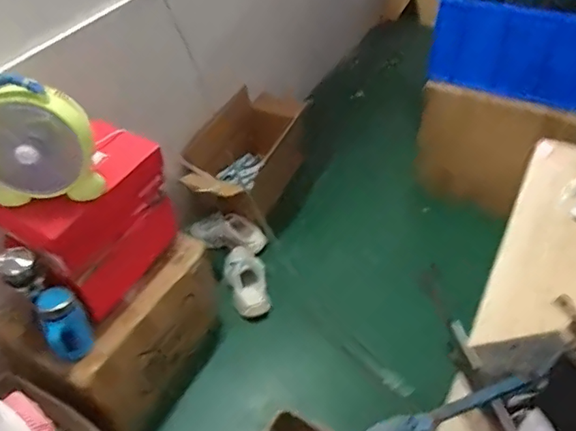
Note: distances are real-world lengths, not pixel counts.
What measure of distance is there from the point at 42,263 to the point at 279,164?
2.984 feet

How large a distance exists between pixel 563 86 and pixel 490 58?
19.9 cm

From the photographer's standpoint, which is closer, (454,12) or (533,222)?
(533,222)

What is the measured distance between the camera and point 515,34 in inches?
54.77

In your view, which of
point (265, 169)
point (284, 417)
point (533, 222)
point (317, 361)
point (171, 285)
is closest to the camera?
point (533, 222)

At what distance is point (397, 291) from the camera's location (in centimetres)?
139.8

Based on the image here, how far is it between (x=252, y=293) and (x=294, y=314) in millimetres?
130

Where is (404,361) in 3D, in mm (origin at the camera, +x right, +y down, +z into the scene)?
(290, 367, 1302)

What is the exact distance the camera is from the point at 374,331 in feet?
4.493

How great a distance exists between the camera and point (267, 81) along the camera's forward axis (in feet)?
5.916

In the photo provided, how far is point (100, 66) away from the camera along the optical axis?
1232mm

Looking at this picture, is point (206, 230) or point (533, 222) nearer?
point (533, 222)

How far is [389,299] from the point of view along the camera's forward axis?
139.5 cm

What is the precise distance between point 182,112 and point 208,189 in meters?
0.275

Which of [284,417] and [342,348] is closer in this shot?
[284,417]

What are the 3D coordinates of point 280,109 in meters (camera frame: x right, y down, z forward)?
(-0.031, -0.401, 1.915)

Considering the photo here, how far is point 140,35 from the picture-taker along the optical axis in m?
1.242

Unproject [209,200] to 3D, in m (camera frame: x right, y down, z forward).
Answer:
(-0.234, -0.046, 1.505)

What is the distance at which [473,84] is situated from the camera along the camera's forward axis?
147.9cm

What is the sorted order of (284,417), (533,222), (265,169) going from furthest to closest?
(265,169) > (284,417) > (533,222)

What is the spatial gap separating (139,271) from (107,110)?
482 mm

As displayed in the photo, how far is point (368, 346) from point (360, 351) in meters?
0.026

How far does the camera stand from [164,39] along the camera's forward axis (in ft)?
4.245
